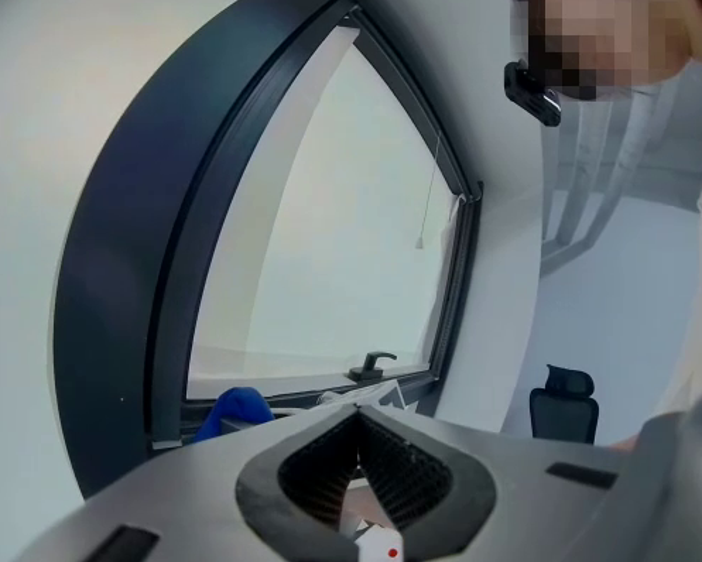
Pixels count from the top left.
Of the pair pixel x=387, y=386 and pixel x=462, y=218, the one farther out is pixel x=462, y=218.
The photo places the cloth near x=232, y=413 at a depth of 18.6 cm.
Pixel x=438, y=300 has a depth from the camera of 76.7 cm.
